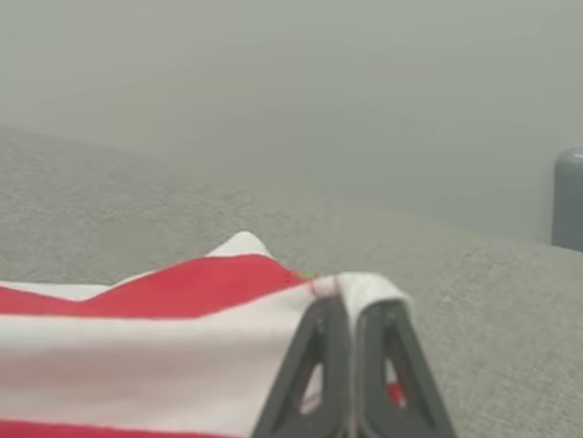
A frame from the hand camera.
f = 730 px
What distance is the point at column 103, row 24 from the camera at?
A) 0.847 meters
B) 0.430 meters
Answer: A) 0.847 meters
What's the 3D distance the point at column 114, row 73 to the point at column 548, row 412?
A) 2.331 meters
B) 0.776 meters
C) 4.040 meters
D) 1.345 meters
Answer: B) 0.776 meters
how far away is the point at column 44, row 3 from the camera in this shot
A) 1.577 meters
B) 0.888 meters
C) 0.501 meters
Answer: B) 0.888 meters
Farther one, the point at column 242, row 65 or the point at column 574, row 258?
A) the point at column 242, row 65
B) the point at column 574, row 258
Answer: A) the point at column 242, row 65
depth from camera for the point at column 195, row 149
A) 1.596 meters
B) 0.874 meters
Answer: B) 0.874 meters
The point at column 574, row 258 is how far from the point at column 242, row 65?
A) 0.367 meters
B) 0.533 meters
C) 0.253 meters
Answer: B) 0.533 meters
